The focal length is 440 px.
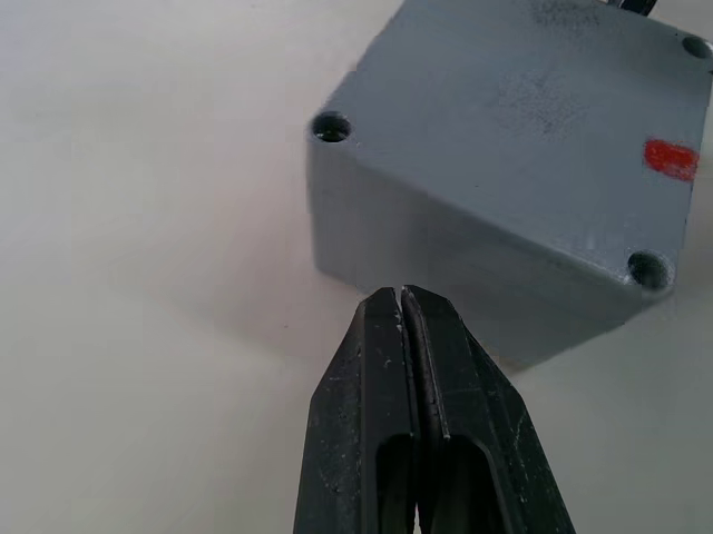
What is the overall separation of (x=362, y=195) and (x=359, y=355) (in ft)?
0.122

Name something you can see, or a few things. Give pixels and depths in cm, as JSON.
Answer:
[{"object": "flat grey lid", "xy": [524, 110], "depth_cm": 9.4}]

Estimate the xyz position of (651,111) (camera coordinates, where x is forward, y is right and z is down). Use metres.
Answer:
(0.097, 0.066, -0.035)

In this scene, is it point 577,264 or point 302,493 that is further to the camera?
point 577,264

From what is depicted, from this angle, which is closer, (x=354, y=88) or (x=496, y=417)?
(x=496, y=417)

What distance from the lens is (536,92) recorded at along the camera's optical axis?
3.81 inches

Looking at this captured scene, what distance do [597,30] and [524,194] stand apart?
2.38 inches

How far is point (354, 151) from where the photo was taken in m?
0.086

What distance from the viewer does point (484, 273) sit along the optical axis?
94mm

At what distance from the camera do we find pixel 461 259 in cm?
9.4

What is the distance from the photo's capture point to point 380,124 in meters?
0.090

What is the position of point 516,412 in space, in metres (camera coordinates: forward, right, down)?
(0.063, 0.023, 0.021)

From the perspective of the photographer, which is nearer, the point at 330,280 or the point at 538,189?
the point at 538,189

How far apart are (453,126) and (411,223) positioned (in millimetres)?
22

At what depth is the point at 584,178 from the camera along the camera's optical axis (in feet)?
0.282

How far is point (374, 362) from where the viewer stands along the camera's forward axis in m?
0.066

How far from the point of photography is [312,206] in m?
0.105
